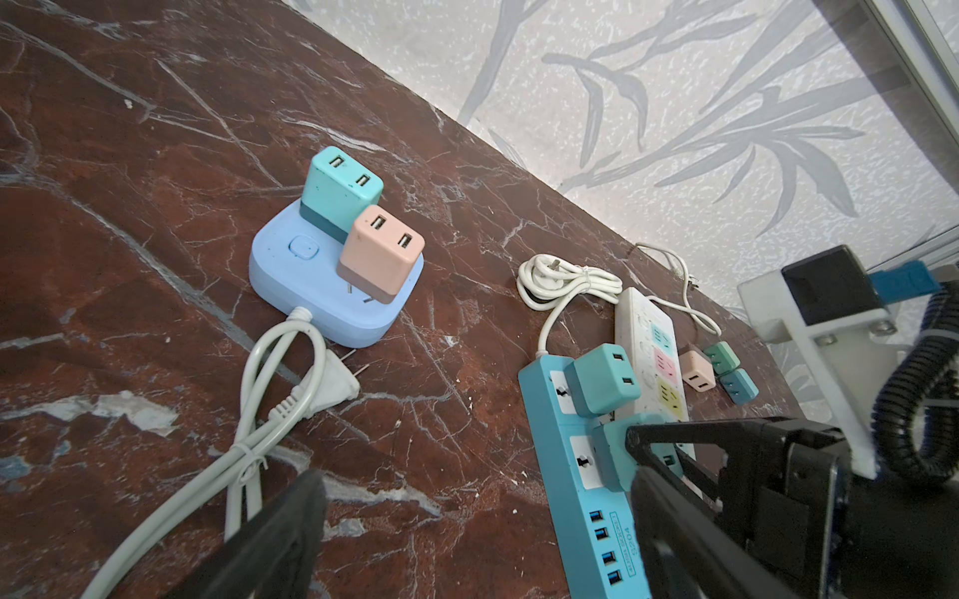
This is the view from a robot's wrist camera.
If sunlight bounced off a mirror at the blue power strip located at [591, 512] and landed on the teal plug located at [341, 188], which way in the frame would the reflected light travel, right or left? -> Left
Rotate this image 180 degrees: would the teal plug located at [341, 188] then appear higher than the blue power strip located at [591, 512]? -> No
If objects are stored in an array ordered by image column, with index 0 at the left, which gets the last index: the teal plug located at [341, 188] or the blue power strip located at [591, 512]? -> The blue power strip
